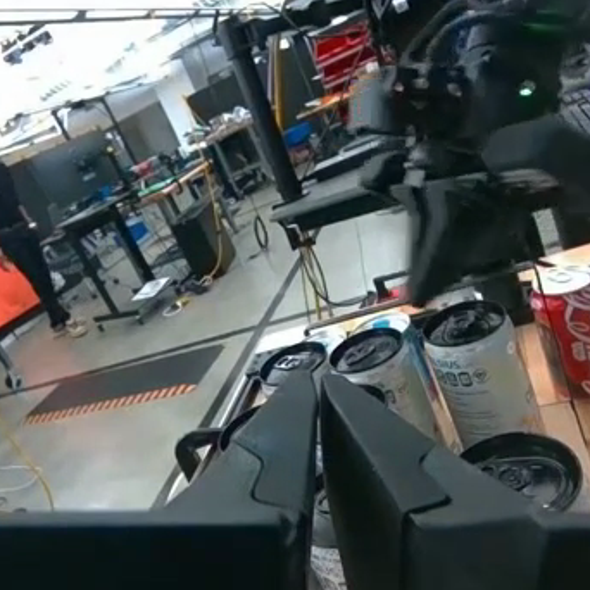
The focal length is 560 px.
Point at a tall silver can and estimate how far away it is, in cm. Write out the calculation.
Pixel: (473, 351)
Endpoints: (440, 386), (522, 360)
Span in pixels = √((522 - 440)² + (386 - 360)²) = 86 px
Real span ≈ 5.1 cm
Distance from the camera = focal length × real span / span in pixels = 560 × 5.1 / 86 = 33.2 cm
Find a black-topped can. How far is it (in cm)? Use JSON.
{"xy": [530, 463], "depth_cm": 23.7}
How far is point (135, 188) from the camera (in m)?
4.523
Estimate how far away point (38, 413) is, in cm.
358.5
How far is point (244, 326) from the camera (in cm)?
345.1
